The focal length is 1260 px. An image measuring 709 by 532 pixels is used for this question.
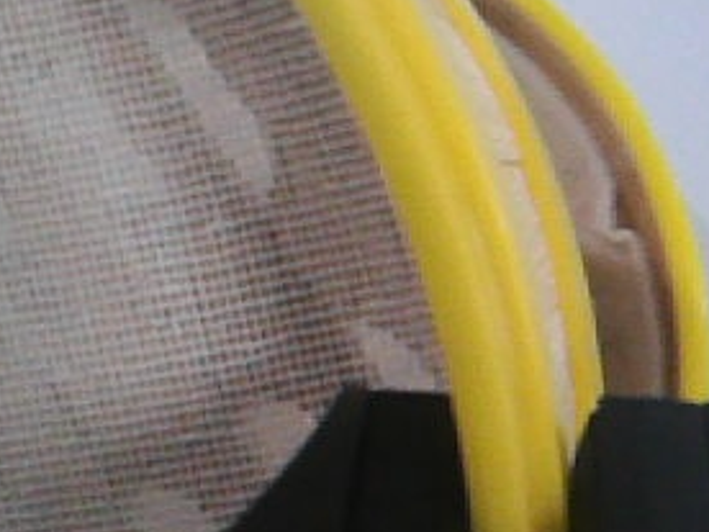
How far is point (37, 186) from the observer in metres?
0.154

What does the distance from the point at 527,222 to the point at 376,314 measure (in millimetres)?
37

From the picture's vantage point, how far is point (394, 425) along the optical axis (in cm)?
10.8

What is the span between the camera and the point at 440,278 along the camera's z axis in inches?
3.72

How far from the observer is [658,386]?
0.799 feet

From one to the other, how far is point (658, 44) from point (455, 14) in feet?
0.728

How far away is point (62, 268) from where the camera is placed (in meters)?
0.155

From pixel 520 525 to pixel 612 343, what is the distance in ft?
0.517

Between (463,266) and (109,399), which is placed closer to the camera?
(463,266)

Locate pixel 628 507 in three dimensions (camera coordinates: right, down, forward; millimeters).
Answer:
(21, 18, 95)

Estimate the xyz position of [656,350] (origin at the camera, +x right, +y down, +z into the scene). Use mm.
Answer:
(59, 17, 245)

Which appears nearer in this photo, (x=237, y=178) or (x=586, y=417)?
(x=586, y=417)

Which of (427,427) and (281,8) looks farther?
(281,8)

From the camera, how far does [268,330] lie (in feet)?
0.483

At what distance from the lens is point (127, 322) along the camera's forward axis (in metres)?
0.153

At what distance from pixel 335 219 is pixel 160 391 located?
0.030 meters

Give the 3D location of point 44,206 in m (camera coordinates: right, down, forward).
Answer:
(-0.036, -0.007, 0.154)

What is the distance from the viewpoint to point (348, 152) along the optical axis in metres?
0.139

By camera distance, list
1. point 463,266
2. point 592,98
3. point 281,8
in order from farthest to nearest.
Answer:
point 592,98, point 281,8, point 463,266

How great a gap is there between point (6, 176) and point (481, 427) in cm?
8.2

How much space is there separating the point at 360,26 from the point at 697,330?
0.165 m

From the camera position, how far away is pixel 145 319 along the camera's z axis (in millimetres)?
152

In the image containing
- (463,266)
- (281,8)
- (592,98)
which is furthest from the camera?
(592,98)
